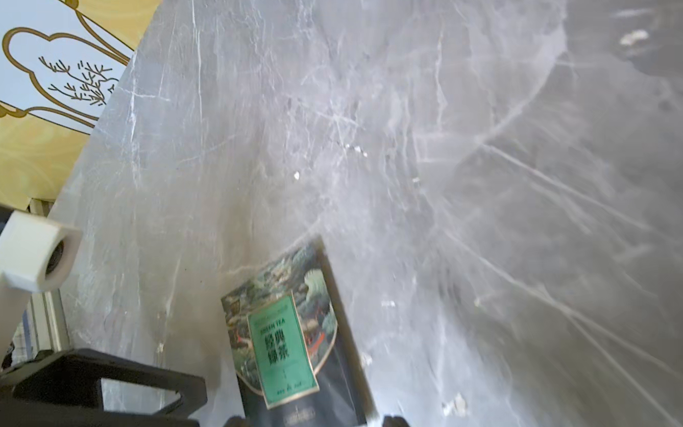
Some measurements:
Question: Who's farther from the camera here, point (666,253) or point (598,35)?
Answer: point (598,35)

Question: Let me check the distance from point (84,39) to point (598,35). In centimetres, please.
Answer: 45.3

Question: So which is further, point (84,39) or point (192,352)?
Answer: point (84,39)

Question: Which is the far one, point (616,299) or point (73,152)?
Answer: point (73,152)

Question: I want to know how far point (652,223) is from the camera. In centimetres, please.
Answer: 12.8

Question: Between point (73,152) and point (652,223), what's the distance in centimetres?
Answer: 55.4

